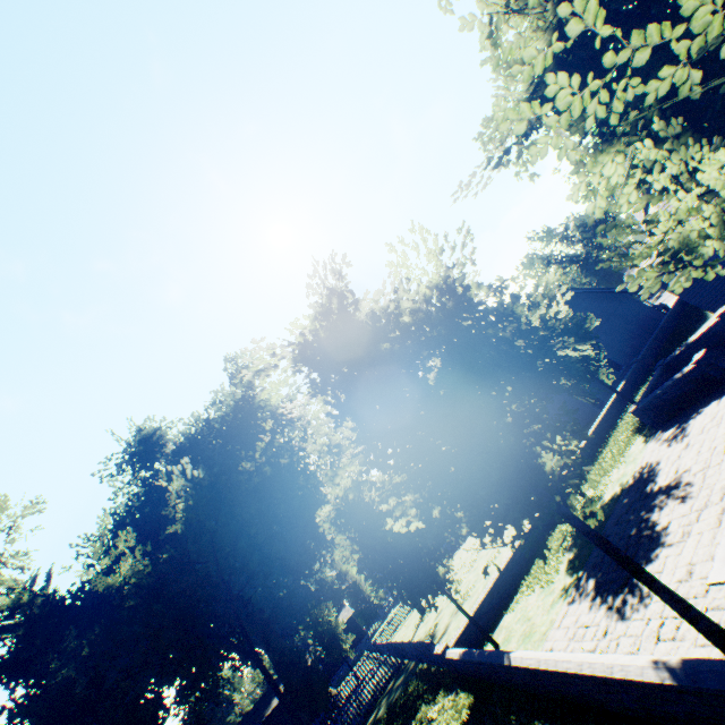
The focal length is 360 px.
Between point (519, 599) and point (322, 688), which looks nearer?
point (519, 599)

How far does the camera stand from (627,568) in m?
5.42

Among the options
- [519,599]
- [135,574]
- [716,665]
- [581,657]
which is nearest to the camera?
[716,665]

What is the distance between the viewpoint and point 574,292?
96.7 feet

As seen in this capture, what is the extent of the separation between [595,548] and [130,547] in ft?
130

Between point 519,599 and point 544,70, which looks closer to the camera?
point 544,70

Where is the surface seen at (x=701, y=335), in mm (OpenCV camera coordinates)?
(12847, -1008, 13727)

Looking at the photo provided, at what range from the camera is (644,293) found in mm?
3072

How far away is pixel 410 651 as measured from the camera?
19.6 meters

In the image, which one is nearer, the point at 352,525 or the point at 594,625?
the point at 594,625

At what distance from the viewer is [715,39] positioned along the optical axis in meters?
1.22

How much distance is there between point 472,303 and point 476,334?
1.87ft

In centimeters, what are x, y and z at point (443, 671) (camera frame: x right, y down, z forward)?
(330, 1258, 1477)

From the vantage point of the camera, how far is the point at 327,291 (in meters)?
7.67

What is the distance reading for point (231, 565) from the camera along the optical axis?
78.7ft

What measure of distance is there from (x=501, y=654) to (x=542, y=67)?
37.7 feet

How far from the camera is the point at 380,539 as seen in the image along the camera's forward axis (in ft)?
43.8

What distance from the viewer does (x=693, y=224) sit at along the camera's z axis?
5.43ft

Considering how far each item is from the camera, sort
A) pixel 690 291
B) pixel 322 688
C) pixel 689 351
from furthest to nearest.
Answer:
1. pixel 322 688
2. pixel 690 291
3. pixel 689 351

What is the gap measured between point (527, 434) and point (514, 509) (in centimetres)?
118

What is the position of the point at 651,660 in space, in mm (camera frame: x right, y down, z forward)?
(3786, 3905, 4742)

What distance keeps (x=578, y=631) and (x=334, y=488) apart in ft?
29.1

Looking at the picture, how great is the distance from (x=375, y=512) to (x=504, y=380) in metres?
9.67
